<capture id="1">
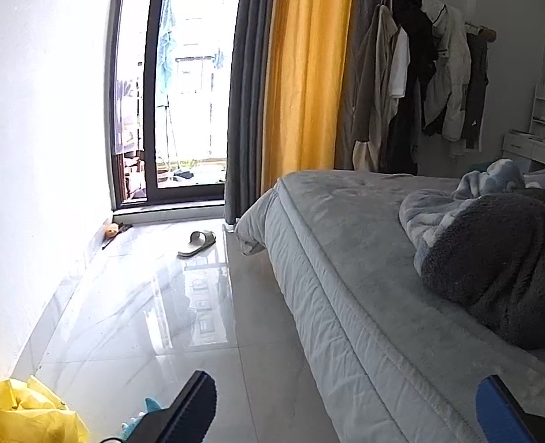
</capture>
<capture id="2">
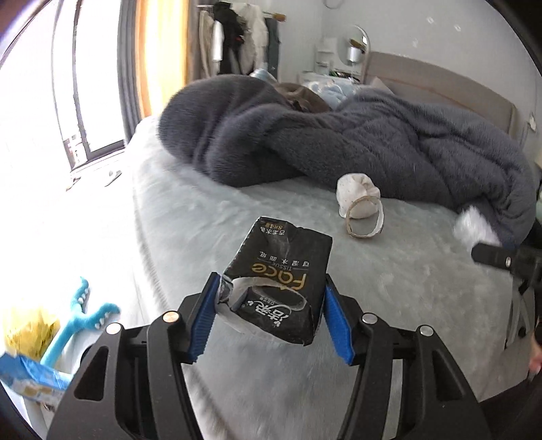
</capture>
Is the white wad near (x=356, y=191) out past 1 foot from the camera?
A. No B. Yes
A.
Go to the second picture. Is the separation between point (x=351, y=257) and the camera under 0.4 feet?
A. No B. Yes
A.
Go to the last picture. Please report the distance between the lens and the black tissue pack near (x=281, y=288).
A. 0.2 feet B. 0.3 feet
B.
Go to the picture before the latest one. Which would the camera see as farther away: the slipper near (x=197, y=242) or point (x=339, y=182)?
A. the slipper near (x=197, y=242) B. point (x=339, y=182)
A.
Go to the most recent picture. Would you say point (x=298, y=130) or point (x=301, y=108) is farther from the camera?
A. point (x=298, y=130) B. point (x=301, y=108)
B.
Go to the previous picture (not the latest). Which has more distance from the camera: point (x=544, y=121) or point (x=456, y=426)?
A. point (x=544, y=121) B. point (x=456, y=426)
A.
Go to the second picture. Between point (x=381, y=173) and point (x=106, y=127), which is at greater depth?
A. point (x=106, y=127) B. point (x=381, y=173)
A.
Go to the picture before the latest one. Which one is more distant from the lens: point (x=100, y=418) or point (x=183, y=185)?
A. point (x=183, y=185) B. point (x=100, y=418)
A.
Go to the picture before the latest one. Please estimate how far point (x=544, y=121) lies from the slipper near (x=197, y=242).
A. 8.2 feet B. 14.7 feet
A.
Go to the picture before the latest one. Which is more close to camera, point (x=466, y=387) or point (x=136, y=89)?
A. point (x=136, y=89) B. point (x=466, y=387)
B.
